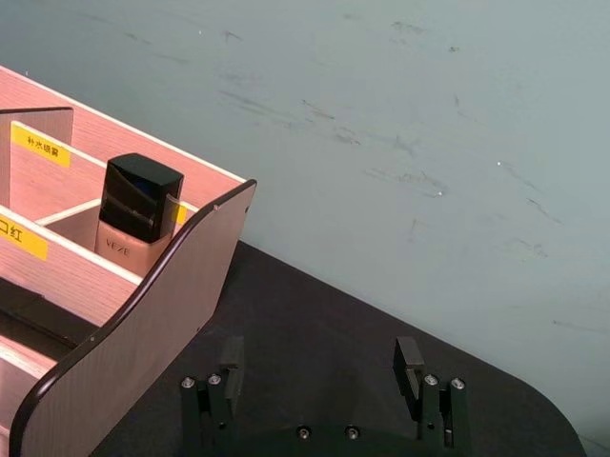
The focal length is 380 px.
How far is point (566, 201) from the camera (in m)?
0.40
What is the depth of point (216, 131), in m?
0.46
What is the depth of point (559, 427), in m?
0.42
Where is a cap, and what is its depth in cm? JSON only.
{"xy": [140, 194], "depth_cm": 21.3}
